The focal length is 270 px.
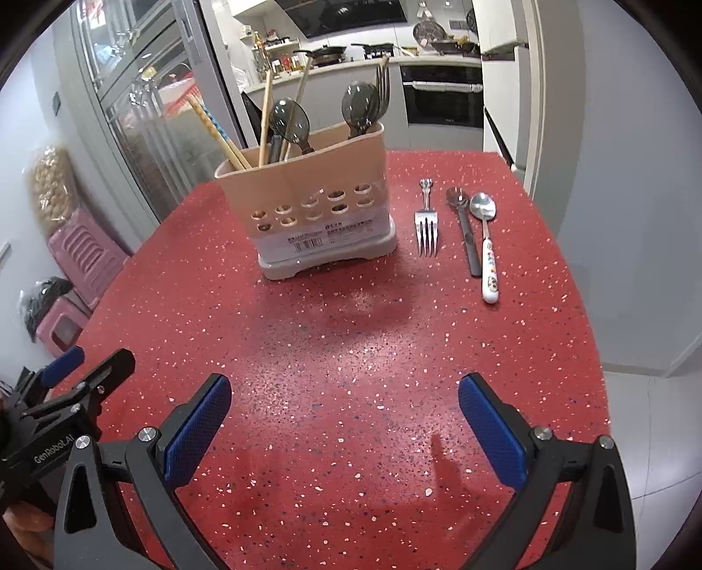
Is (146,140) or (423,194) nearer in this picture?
(423,194)

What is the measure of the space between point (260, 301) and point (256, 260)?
0.077 meters

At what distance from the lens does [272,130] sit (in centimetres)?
24.7

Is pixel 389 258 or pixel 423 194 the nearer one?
pixel 389 258

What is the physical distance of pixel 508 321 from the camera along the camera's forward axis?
7.92 inches

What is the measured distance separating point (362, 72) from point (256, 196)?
5.938 ft

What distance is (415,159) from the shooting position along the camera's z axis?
1.461ft

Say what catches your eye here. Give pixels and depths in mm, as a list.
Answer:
- metal fork [427,224]: 279 mm
- white-handled spoon [485,228]: 273 mm
- beige utensil holder [315,210]: 238 mm
- red speckled table [351,342]: 223 mm

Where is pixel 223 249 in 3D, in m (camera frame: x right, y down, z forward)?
(-0.177, -0.074, 0.365)

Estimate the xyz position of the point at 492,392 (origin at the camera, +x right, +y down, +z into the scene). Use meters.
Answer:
(0.058, 0.036, 0.089)

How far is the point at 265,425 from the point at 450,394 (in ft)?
0.463

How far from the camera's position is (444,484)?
136 mm

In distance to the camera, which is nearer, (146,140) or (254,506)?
(254,506)

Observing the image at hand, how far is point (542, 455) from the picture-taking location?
0.052m

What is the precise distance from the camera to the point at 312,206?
0.763ft

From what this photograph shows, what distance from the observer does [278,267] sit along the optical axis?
0.281 m

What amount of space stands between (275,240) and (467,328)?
196 millimetres

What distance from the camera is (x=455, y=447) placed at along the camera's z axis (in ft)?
0.494
